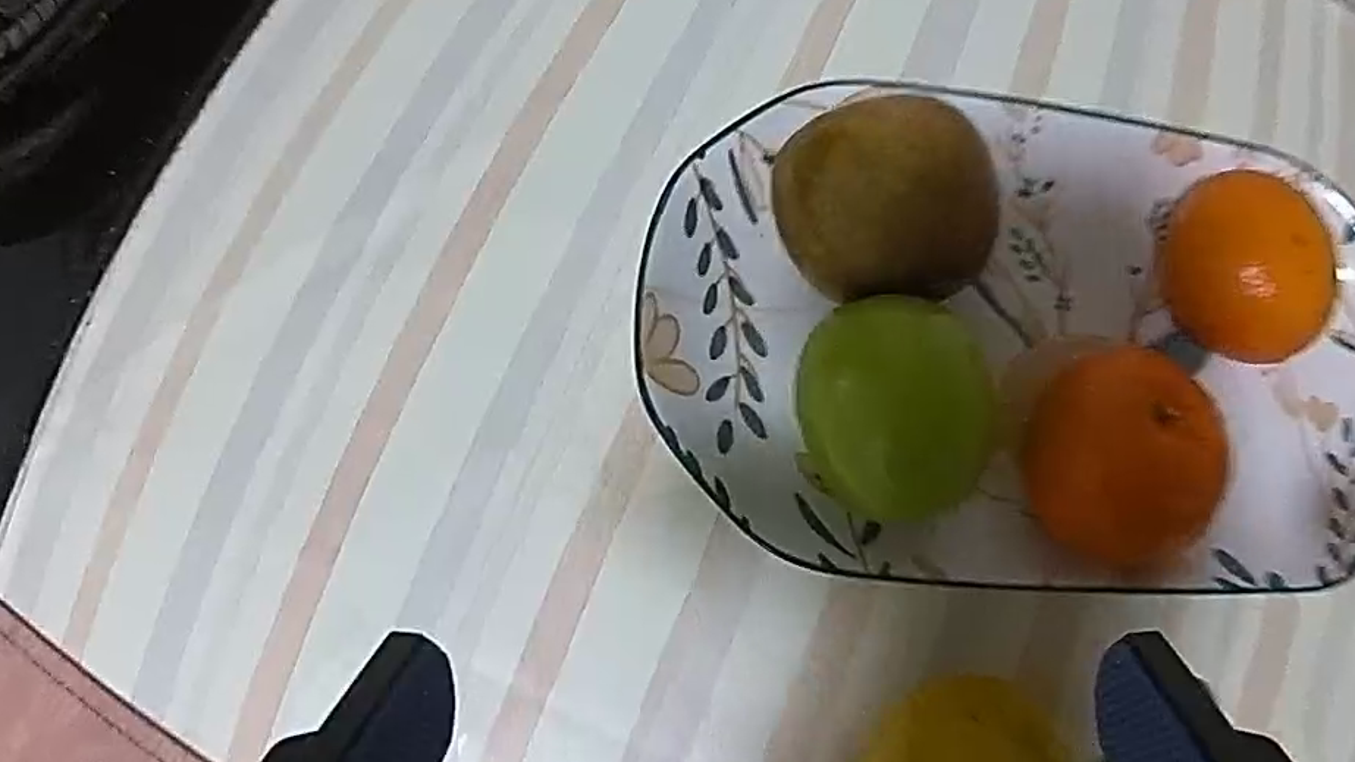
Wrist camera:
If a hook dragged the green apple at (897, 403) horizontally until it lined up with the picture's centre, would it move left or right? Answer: Left.
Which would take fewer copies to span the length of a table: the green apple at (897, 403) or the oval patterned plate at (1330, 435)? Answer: The oval patterned plate.
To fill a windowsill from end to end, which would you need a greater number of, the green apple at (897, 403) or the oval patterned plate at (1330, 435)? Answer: The green apple.
